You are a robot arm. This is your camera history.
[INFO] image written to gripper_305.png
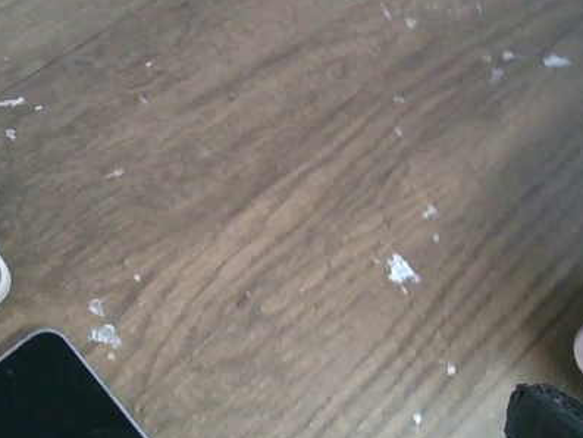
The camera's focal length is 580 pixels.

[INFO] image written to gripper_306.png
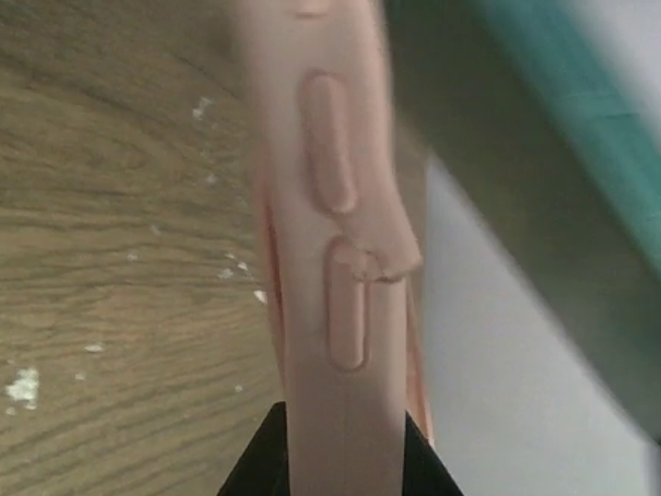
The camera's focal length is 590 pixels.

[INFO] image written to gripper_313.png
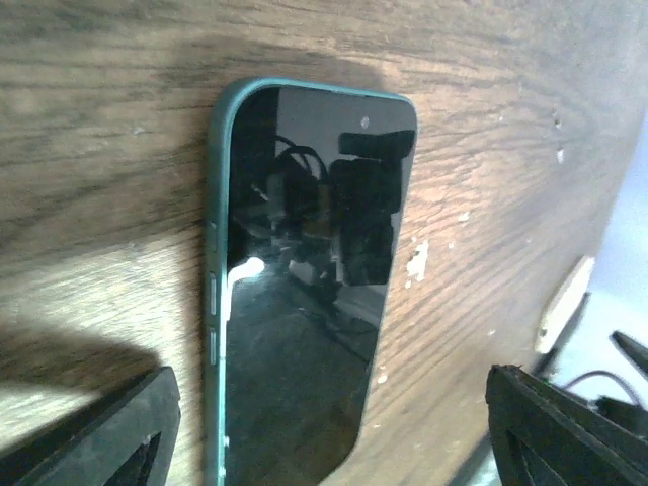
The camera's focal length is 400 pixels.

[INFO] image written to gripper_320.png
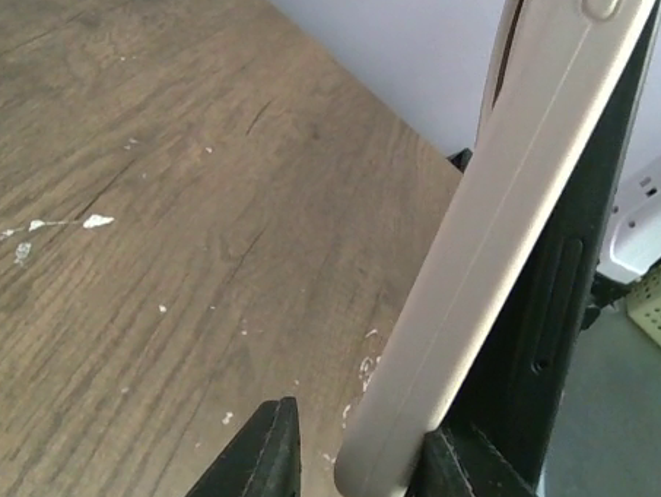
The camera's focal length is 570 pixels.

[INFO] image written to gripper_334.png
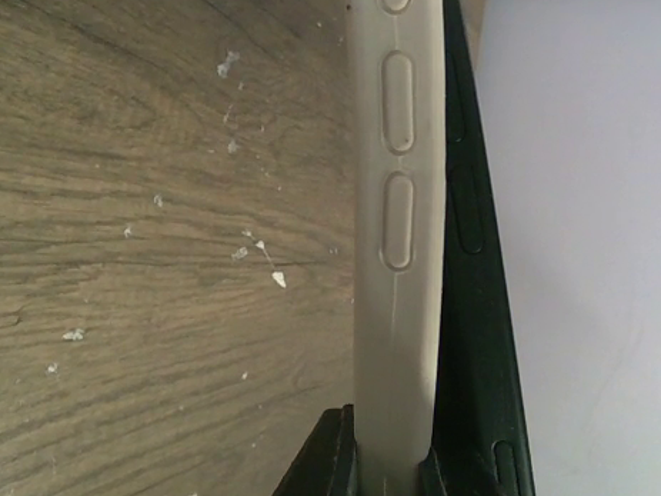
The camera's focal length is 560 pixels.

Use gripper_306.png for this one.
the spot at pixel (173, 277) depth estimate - 14.3 in
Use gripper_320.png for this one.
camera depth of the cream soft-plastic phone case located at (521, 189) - 2.7 in
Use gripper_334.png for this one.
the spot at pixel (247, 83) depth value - 13.4 in
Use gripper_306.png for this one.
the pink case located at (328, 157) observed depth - 1.9 in
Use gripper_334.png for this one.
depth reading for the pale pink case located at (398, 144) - 2.6 in
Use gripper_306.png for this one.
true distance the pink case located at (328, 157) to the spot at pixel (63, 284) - 10.9 in
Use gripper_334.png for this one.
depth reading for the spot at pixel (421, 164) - 2.6 in
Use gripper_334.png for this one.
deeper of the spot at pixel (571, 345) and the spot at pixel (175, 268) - the spot at pixel (571, 345)
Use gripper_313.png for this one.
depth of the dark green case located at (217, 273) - 3.5 in
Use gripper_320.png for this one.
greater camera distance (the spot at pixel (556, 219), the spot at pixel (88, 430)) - the spot at pixel (88, 430)
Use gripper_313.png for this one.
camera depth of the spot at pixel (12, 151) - 2.5 in
